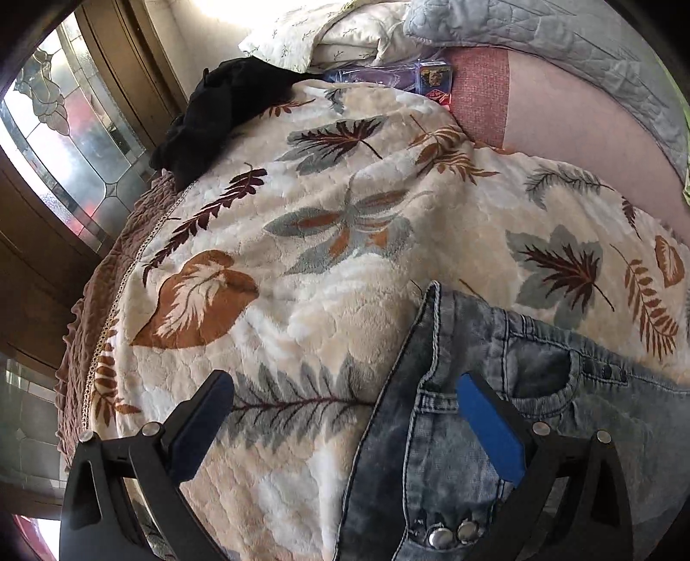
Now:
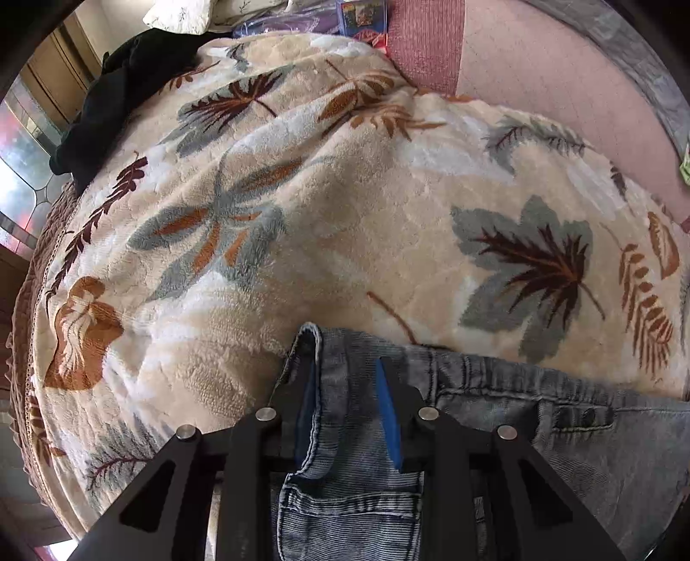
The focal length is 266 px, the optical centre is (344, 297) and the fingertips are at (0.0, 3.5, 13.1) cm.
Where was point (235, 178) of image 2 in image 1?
[360, 196]
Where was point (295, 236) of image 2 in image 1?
[420, 236]
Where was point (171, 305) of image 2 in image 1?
[318, 277]
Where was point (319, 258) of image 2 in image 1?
[433, 252]
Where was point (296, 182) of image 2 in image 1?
[413, 204]
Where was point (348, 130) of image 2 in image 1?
[437, 174]
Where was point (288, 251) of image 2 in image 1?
[417, 244]
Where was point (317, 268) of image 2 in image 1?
[433, 257]
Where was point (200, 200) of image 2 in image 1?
[334, 207]
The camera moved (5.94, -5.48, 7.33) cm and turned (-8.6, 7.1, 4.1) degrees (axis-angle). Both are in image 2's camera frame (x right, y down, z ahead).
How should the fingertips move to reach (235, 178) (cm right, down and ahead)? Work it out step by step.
In image 1: (360, 196)
Lens distortion: too large to triangulate
Estimated depth ≈ 17.4 cm
Right of the camera ≈ -8.3 cm
Down from the camera ≈ -9.0 cm
Offset = (right, down, depth) - fingertips = (-8.3, -9.0, 17.4) - (0.0, 3.5, 13.1) = (-8.3, -12.5, 4.3) cm
If I closed now, would that point be between the fingertips? no
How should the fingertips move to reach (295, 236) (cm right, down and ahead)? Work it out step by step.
In image 1: (420, 236)
Lens distortion: small
Without the rotation = (420, 236) rotated by (8.6, -7.1, -4.1) degrees = (382, 190)
Shift in x = 382 - 295 = 87 px
Pixels from centre = 382 - 344 = 38 px
Depth = (focal length · move right - pixels from centre · move ahead) / shift = (266 · 5.94 - 38 · 7.33) / 87 = (1580.04 - 278.54) / 87 = 1301.5 / 87 = 15.0 cm
Right of the camera = (x - centre x) · depth / focal length = (295 - 344) · 15.0 / 266 = -2.8 cm
Down from the camera = (y - centre y) · depth / focal length = (236 - 297) · 15.0 / 266 = -3.4 cm
Offset = (right, down, depth) - fingertips = (-2.8, -3.4, 15.0) - (0.0, 3.5, 13.1) = (-2.8, -6.9, 1.9) cm
If I closed now, would that point be between the fingertips? no
